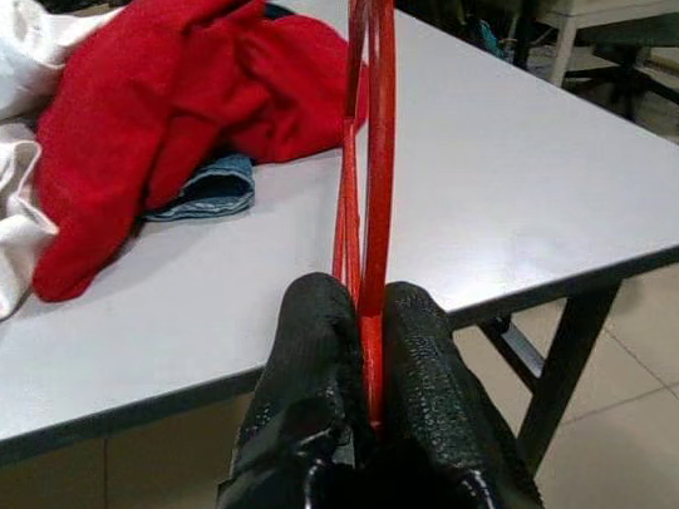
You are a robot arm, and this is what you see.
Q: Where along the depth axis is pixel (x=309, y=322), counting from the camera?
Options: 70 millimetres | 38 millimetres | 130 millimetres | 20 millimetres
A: 70 millimetres
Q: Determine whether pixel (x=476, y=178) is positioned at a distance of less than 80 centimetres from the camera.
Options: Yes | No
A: Yes
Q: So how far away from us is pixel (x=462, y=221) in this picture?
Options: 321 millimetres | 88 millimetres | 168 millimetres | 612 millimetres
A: 321 millimetres
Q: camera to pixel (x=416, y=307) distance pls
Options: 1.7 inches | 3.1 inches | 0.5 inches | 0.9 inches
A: 3.1 inches
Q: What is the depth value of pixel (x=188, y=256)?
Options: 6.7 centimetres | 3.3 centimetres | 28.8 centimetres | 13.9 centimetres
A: 28.8 centimetres
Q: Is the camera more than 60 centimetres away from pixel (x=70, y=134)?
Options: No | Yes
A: No
